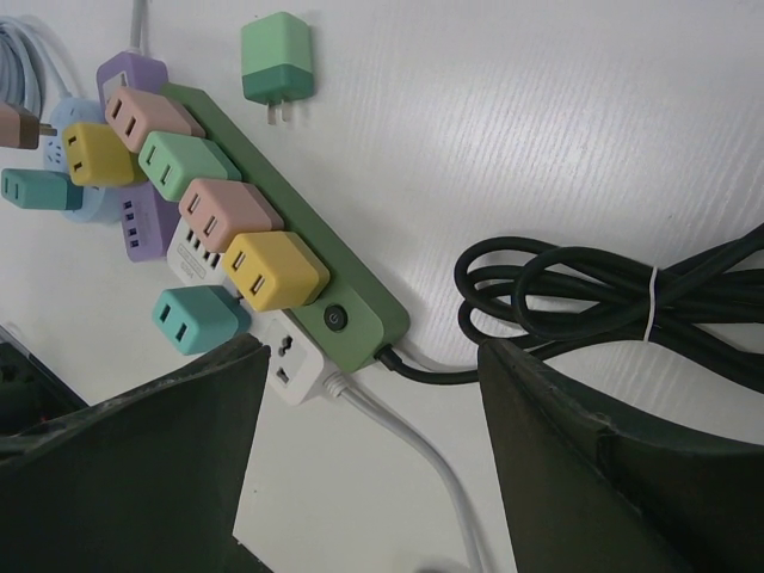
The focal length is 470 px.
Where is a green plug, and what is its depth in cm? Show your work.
Position in the image: (277, 54)
Edge pixels: (242, 62), (311, 56)
Apparent span = √((311 - 242)² + (62 - 56)²) = 69 px
True span ≈ 4.4 cm
Distance = focal length × true span / apparent span = 470 × 4.4 / 69 = 30.0 cm
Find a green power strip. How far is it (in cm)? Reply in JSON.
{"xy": [356, 316], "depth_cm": 27.1}
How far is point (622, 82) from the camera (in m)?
0.213
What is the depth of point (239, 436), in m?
0.122
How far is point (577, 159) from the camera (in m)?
0.227
